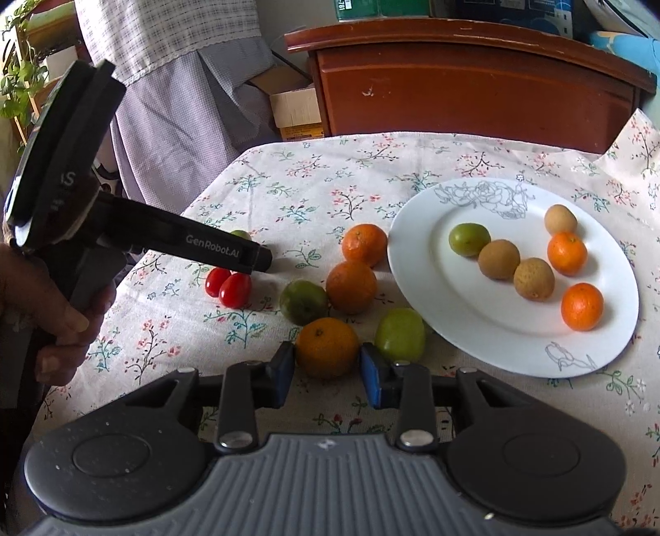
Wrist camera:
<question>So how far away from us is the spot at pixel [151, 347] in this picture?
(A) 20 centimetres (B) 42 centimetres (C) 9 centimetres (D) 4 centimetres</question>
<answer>A</answer>
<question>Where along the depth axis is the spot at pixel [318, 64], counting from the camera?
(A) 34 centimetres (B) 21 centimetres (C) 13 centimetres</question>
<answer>A</answer>
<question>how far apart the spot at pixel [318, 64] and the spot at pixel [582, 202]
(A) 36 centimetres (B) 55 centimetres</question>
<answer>A</answer>
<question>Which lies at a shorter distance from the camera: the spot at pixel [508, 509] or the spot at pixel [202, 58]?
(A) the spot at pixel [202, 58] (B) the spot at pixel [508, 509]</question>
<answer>B</answer>
